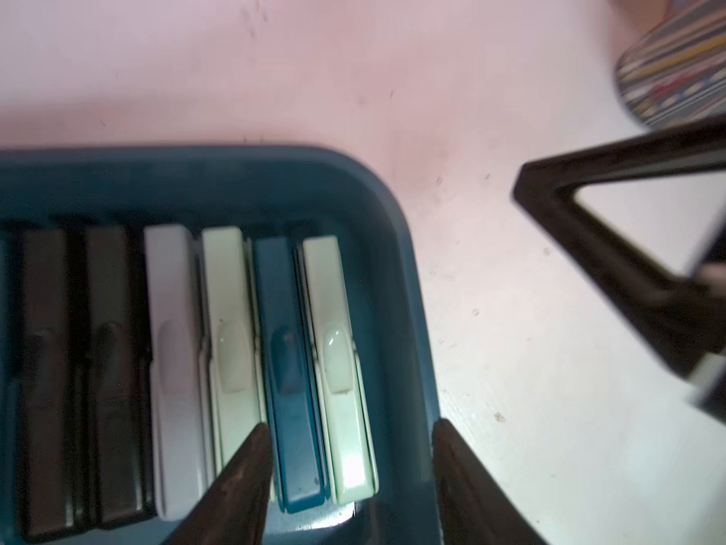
In this picture, how far from the camera is the pale green plier at pixel <338, 369>?
~6.8 inches.

Which is nearer to the camera, would you say: point <106, 62> or point <342, 177>?
Point <342, 177>.

Which one is more in the foreground, point <615, 59> or point <255, 369>?
Point <255, 369>.

Estimate the distance that separates point <261, 128> and the box wall at pixel <381, 189>.
~4.2 inches.

farther from camera: point <525, 106> than the box wall at pixel <381, 189>? Yes or no?
Yes.

how far away is the teal plier at pixel <288, 378> from the camera in this shot
~6.6 inches.

